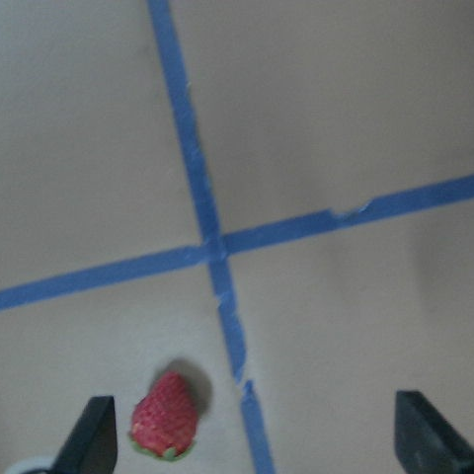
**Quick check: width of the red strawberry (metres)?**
0.028m

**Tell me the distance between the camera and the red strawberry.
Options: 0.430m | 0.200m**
0.200m

